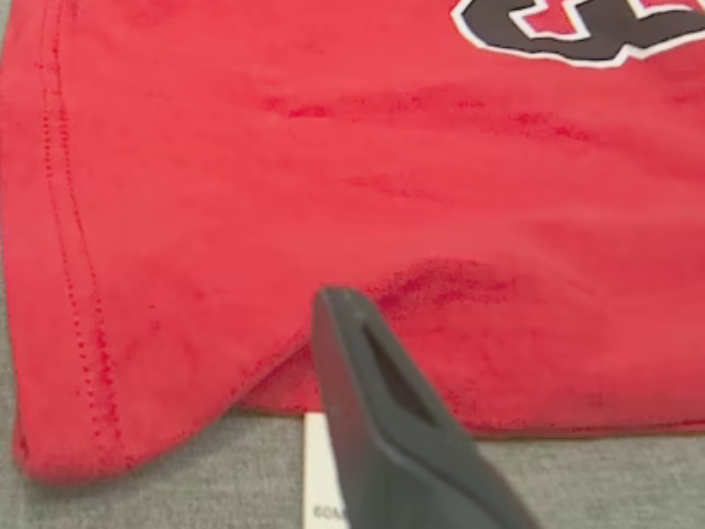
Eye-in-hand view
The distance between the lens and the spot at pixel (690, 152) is 9.8 in.
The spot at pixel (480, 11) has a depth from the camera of 11.1 in.
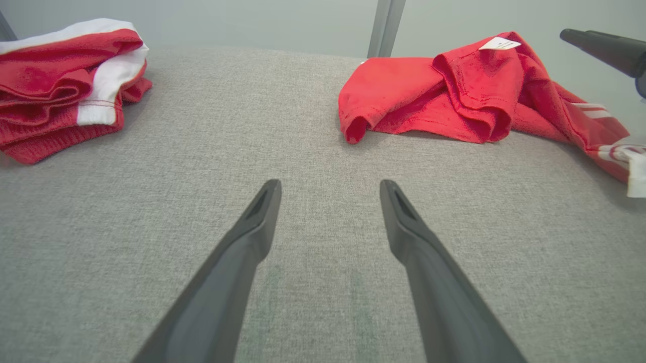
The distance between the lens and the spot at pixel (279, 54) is 14.3 in.
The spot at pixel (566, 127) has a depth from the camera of 9.4 in.
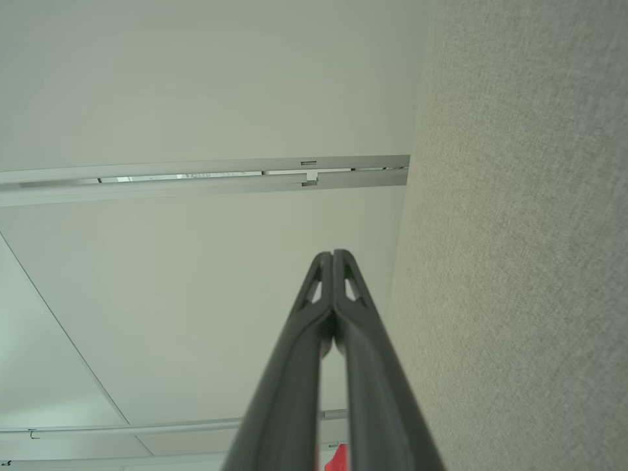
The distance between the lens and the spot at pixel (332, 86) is 25.4 in.
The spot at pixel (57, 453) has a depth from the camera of 50.2 in.
